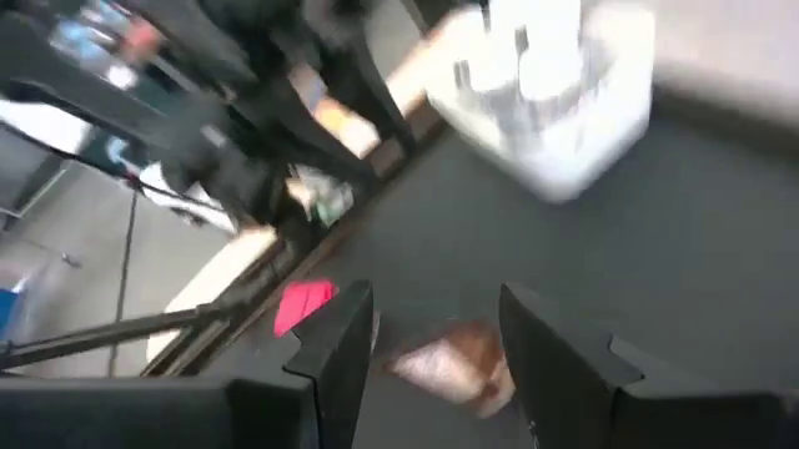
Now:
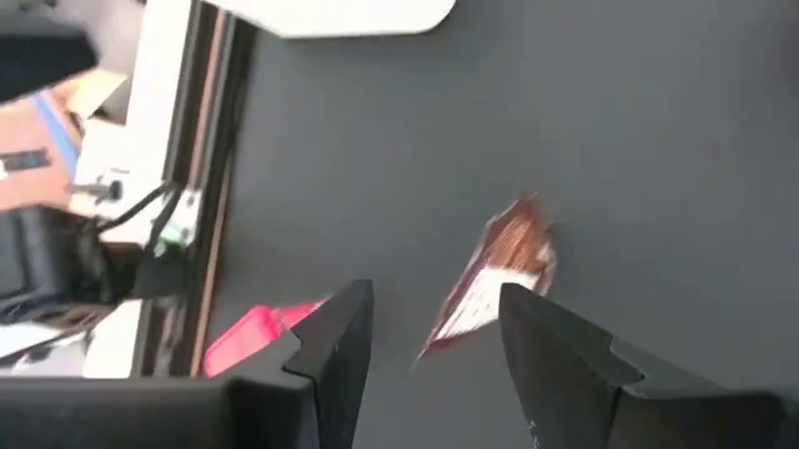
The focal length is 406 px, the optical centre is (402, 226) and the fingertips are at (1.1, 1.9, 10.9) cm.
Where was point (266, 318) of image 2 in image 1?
[330, 293]
